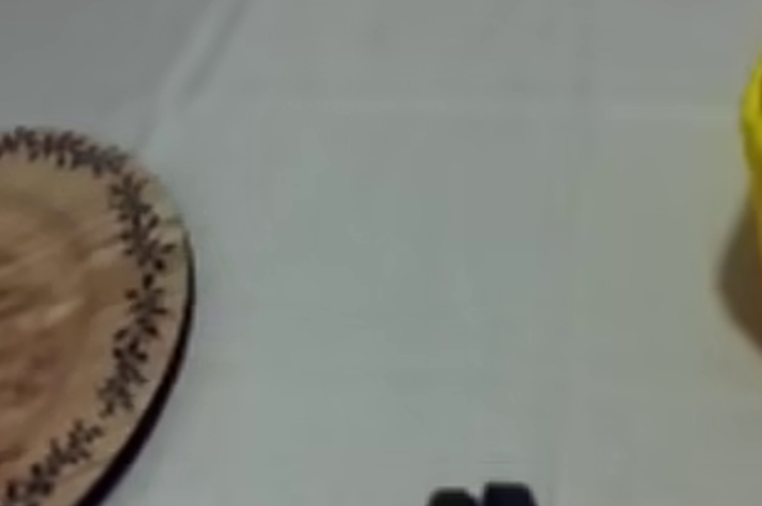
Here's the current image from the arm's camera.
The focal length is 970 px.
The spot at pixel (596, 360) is 0.0 centimetres above the table.
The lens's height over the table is 30.0 centimetres.
